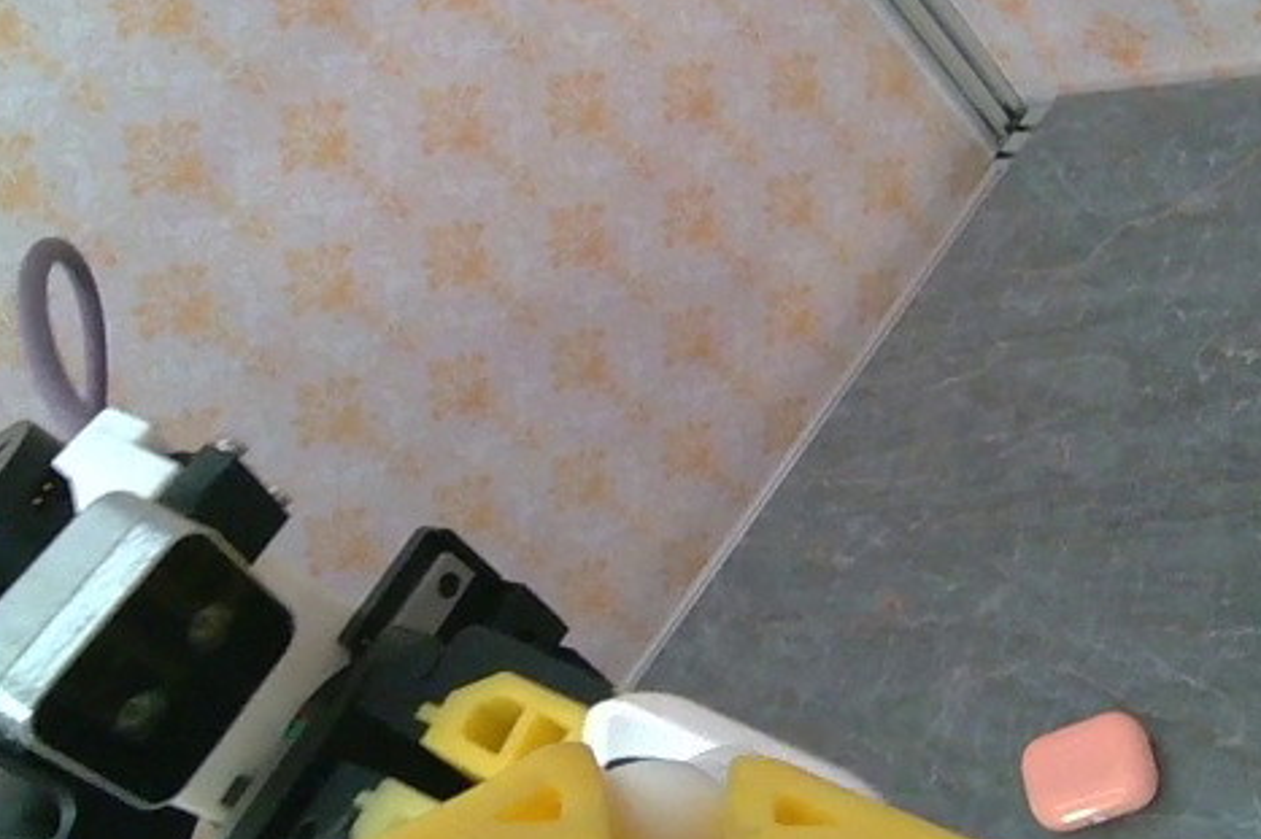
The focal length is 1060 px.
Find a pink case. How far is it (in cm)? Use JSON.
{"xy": [1089, 772], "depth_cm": 46.9}
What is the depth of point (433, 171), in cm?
74.3
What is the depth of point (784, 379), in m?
0.900
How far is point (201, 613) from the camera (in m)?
0.182
